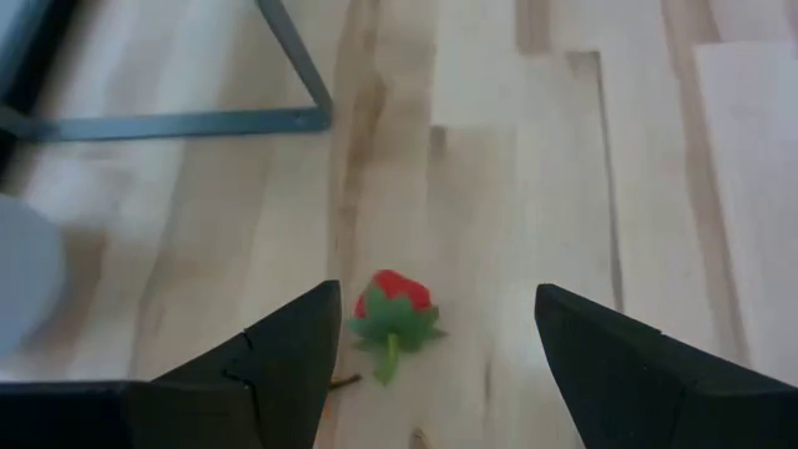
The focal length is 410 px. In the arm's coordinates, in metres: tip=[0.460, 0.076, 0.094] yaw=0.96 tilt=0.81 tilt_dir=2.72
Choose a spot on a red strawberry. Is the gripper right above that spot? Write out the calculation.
Red strawberry: pixel (397, 286)
Going straight down, the gripper lands at: (459, 344)
Error right in the image ≈ -0.022 m
Error up in the image ≈ 0.019 m
Image right, in the arm's axes = (cos(yaw), sin(yaw)) = (cos(0.96), sin(0.96)) = (0.574, 0.819)
Image up, in the arm's axes = (-sin(yaw), cos(yaw)) = (-0.819, 0.574)
Move = error right × image right + error up × image up = -0.022 × (0.574, 0.819) + 0.019 × (-0.819, 0.574) = (-0.028, -0.007) m
Target = tip + move = (0.460, 0.076) + (-0.028, -0.007) = (0.432, 0.069) m
Length of the move = √((-0.028)² + (-0.007)²) = 0.029 m
Lined up (within 0.02 m)? 0.029 ≥ 0.02, so no
